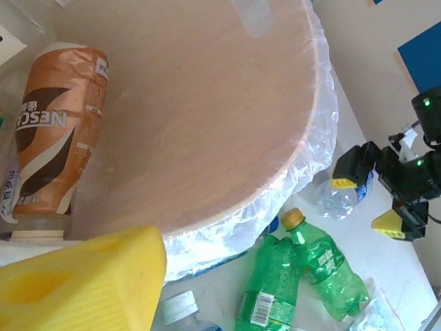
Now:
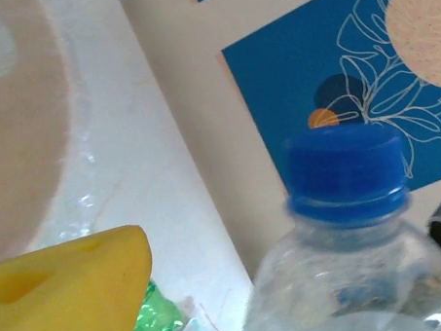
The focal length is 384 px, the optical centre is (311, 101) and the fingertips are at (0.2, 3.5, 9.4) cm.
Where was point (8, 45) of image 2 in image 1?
[264, 12]
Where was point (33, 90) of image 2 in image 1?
[285, 40]
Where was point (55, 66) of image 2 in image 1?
[301, 19]
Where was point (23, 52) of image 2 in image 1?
[277, 13]
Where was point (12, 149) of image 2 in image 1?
[271, 85]
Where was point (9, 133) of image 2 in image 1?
[268, 75]
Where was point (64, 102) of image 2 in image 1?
[310, 46]
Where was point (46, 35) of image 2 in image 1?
out of view
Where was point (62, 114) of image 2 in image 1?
[310, 54]
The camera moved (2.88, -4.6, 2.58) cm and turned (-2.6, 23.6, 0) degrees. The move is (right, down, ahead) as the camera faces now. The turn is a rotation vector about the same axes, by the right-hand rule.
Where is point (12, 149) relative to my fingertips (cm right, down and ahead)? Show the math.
Same point in image 1: (271, 85)
Lens distortion: small
Corrected for the turn = (271, 85) rotated by (2.6, -23.6, 0) degrees = (93, 64)
Shift in y = 64 − 149 = -85 px
Pixels from centre = 64 − 101 = -37 px
Depth = (focal length × move down − pixels from centre × move ahead) / shift = (384 × (-4.6) − (-37) × 2.58) / (-85) = (-1766.4 − (-95.46)) / (-85) = -1670.94 / (-85) = 19.7 cm
Right of the camera ≈ -15.6 cm
Down from the camera ≈ 2.5 cm
Offset = (right, down, depth) − fingertips = (-15.6, 2.5, 19.7) − (0.2, 3.5, 9.4) = (-15.8, -1.0, 10.3) cm
Is that point where the fingertips would close? no
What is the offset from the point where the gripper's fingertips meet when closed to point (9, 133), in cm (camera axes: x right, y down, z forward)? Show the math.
Same point in image 1: (268, 75)
Lens distortion: small
Corrected for the turn = (268, 75) rotated by (2.6, -23.6, 0) degrees = (89, 52)
Shift in y = 52 − 133 = -81 px
Pixels from centre = 52 − 101 = -49 px
Depth = (focal length × move down − pixels from centre × move ahead) / shift = (384 × (-4.6) − (-49) × 2.58) / (-81) = (-1766.4 − (-126.42)) / (-81) = -1639.98 / (-81) = 20.2 cm
Right of the camera ≈ -16.1 cm
Down from the camera ≈ 1.7 cm
Offset = (right, down, depth) − fingertips = (-16.1, 1.7, 20.2) − (0.2, 3.5, 9.4) = (-16.3, -1.8, 10.8) cm
Is that point where the fingertips would close? no
